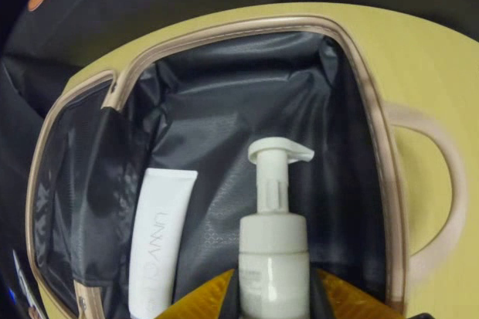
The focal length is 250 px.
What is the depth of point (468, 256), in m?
0.22
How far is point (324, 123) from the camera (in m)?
0.24
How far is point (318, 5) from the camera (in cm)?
34.8
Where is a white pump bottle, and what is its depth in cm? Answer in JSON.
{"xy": [273, 272], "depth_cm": 11.3}
